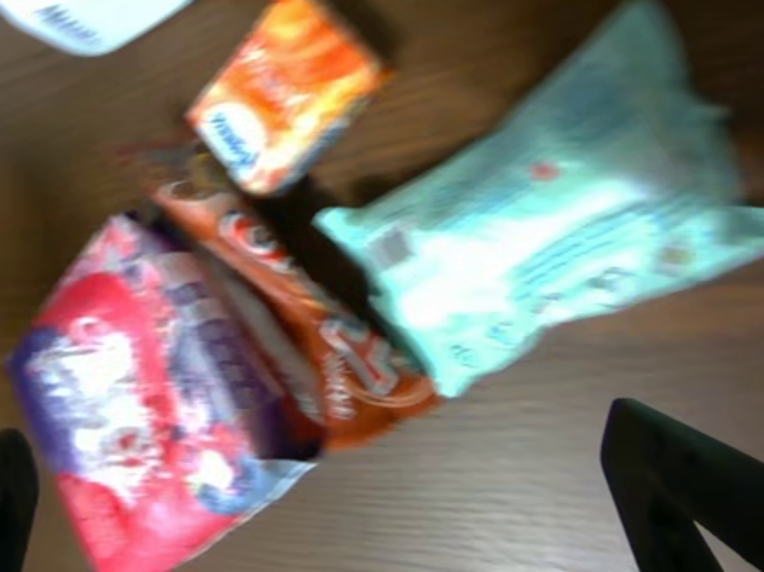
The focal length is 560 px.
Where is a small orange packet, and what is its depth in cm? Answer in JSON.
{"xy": [298, 78], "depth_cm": 21.8}
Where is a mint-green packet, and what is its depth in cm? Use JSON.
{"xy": [576, 219], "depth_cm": 16.0}
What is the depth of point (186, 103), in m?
0.285
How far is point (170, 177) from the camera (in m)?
0.242
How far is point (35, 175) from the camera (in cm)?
35.1
